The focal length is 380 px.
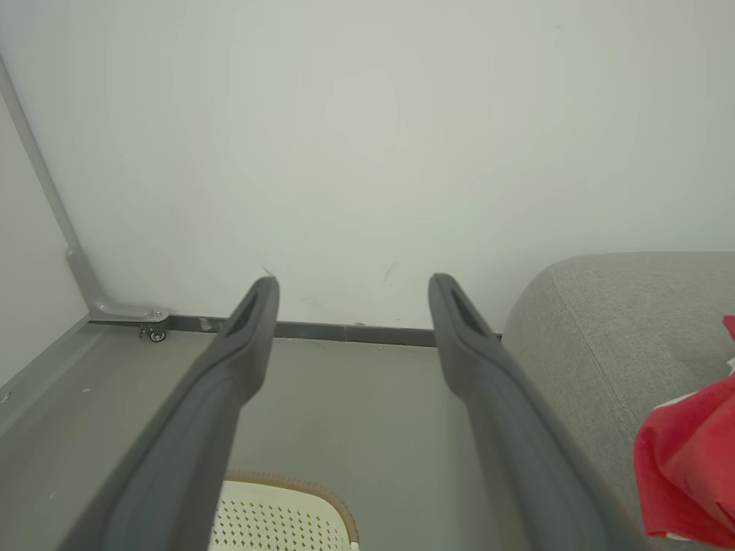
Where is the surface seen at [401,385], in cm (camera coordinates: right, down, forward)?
(7.4, 24.0, 82.0)

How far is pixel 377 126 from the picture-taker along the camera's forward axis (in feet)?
2.265

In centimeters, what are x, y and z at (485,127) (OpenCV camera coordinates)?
(19.5, -24.5, 66.5)

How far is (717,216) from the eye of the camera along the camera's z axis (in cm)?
67.5

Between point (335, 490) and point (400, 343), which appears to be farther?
point (400, 343)

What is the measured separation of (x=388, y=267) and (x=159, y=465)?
774mm

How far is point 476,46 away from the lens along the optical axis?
0.611m

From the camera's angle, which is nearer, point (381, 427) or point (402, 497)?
point (402, 497)

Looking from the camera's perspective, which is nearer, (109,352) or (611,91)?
(611,91)

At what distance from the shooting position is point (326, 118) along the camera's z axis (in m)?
0.697

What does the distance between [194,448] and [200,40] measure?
0.794 metres

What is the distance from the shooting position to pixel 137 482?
0.056 meters

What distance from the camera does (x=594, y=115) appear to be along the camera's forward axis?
2.072ft

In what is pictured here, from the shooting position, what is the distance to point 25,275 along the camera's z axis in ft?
2.543

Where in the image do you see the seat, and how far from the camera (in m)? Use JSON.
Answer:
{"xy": [618, 336], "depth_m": 0.388}

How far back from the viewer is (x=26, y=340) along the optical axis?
768 millimetres

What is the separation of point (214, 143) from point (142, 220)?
0.935 ft

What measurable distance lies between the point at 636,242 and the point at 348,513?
0.678 m
